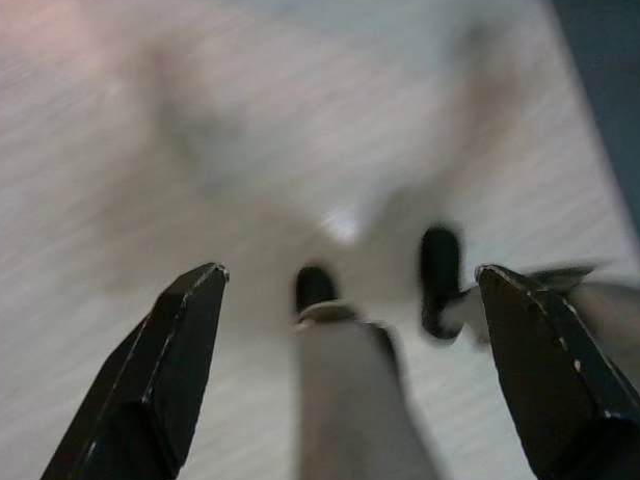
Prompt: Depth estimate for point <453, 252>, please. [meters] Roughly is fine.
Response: 0.63 meters or so.

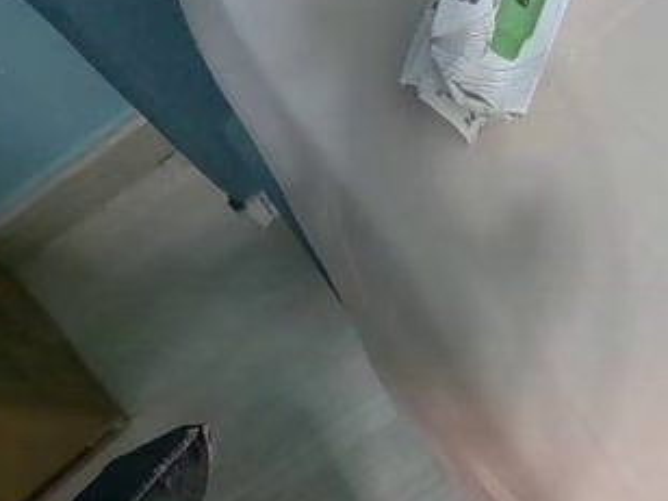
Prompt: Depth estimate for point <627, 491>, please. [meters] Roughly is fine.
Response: 0.25 meters or so.

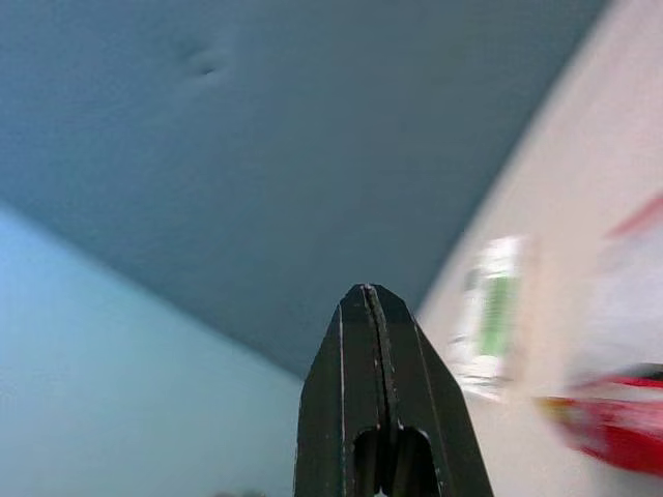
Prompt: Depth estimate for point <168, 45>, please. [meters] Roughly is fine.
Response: 0.43 meters or so.

